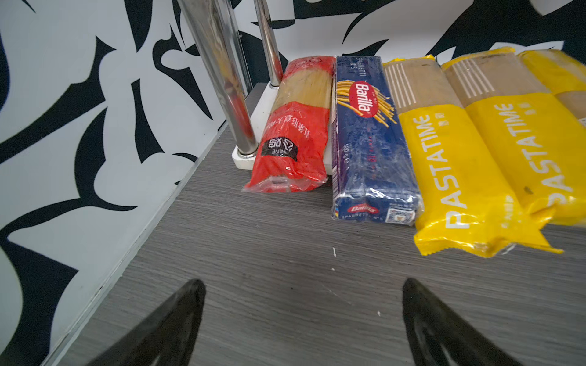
Locate a chrome post with one point. If it isn't there, say "unknown".
column 228, row 94
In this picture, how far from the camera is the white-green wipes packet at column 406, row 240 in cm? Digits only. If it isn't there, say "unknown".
unknown
Can you estimate how far point column 80, row 130 is from point column 529, row 96 in cm? Digits only.
53.5
Find a yellow PASTATIME bag. Give the pixel, then the depth in cm. If it isn't there, say "unknown".
column 450, row 177, 17.3 centimeters
